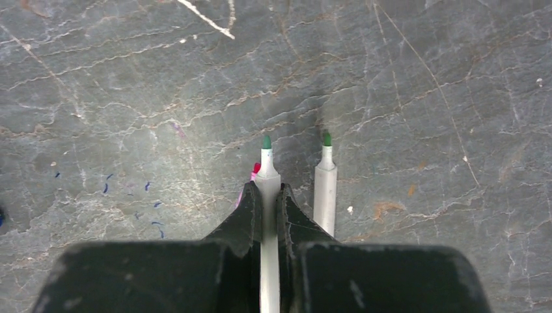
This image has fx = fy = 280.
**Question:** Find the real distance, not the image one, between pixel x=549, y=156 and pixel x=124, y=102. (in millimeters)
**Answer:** 247 mm

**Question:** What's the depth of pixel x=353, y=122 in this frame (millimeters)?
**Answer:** 160 mm

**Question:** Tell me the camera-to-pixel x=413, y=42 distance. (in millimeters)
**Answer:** 147 mm

